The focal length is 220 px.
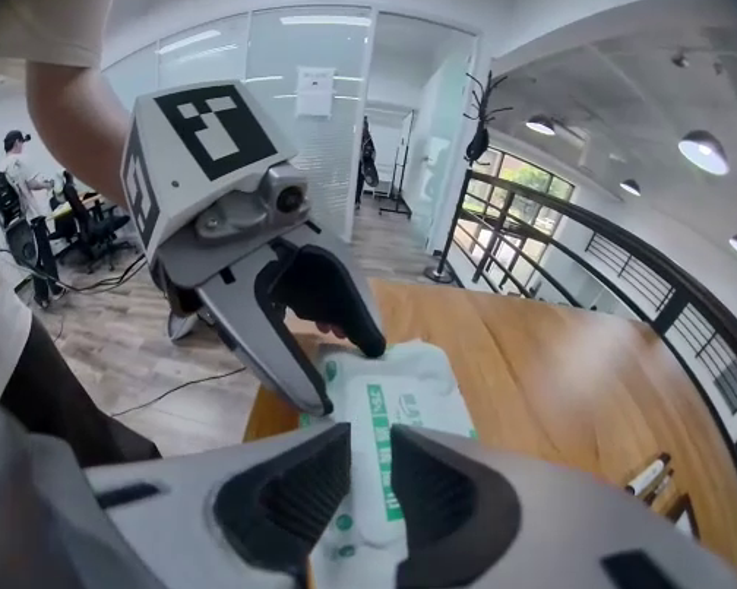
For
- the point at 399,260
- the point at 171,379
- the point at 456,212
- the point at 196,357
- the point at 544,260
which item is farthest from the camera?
the point at 544,260

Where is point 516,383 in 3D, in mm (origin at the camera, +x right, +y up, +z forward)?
(171, -99, 211)

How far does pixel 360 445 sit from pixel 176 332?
5.234 ft

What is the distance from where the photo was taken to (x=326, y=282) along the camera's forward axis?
0.169 metres

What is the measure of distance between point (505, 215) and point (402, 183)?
248.4 cm

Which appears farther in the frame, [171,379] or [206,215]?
[171,379]

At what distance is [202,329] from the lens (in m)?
1.264

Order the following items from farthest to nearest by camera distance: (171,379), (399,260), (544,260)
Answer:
(544,260), (399,260), (171,379)

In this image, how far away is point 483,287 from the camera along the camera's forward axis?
1769mm

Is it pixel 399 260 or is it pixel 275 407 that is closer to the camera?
pixel 275 407

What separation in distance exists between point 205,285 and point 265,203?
5.6cm

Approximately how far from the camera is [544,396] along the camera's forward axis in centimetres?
19.6

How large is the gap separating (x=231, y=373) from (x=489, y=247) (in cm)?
204.9

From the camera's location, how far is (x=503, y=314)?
31.6 cm

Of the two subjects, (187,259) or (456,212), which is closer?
(187,259)

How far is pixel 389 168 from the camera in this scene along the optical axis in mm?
4236

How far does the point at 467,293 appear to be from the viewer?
0.353m

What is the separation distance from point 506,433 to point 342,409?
161mm

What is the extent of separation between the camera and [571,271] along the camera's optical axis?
4909 mm

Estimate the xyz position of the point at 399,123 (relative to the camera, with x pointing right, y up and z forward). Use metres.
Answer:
(0.584, 3.306, 3.714)

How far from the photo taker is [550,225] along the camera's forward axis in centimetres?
472.8

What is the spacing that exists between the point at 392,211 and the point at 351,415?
378.7 centimetres

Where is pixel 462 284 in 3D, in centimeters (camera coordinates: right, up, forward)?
(81.0, 9.7, 181.4)
